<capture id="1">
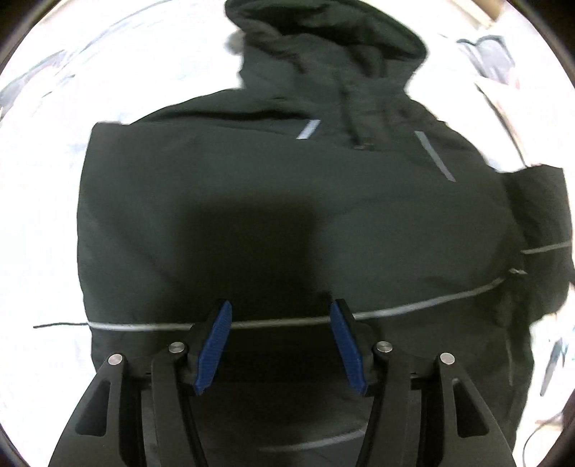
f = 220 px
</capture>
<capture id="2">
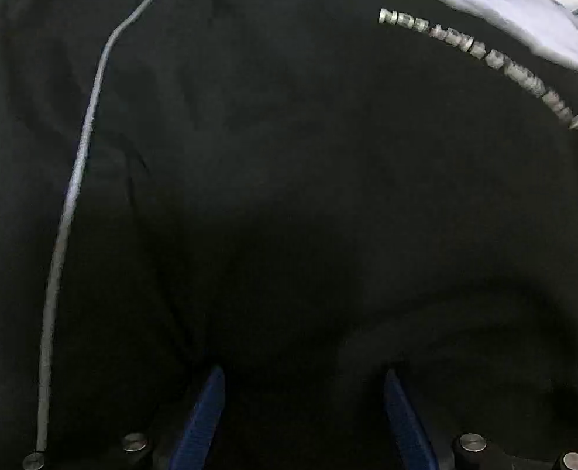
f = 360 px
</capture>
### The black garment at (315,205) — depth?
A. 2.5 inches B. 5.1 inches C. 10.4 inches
B

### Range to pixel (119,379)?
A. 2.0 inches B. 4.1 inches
B

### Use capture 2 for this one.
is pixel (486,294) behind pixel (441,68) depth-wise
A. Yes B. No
B

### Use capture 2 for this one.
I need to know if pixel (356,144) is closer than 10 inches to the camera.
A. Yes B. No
A

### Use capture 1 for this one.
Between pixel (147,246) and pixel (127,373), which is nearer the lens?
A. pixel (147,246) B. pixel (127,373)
B

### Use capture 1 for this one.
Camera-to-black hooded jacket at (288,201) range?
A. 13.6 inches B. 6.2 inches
B

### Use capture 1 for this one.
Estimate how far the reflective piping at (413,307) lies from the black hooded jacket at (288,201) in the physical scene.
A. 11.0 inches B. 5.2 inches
B

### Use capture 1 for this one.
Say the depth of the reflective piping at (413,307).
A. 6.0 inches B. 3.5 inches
A

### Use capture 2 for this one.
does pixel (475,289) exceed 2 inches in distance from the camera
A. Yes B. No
A

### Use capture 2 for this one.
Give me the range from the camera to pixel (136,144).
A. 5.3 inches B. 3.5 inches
A

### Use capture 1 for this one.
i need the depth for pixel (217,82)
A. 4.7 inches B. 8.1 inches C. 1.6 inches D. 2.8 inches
B

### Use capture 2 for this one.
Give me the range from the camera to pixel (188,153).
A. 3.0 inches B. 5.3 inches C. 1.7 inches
B

